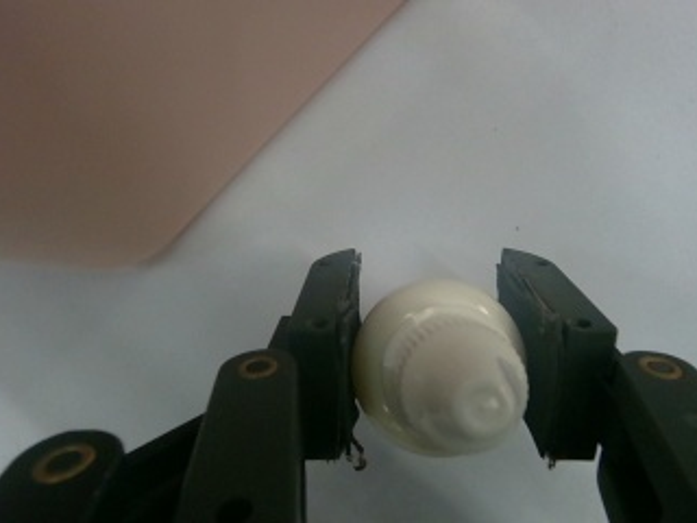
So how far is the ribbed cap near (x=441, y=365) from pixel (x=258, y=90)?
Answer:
4.1 inches
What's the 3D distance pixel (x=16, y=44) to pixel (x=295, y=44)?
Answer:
3.3 inches
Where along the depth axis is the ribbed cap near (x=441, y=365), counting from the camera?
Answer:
2.8 inches
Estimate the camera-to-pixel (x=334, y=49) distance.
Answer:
5.5 inches
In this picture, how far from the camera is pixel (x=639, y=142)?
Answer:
5.2 inches
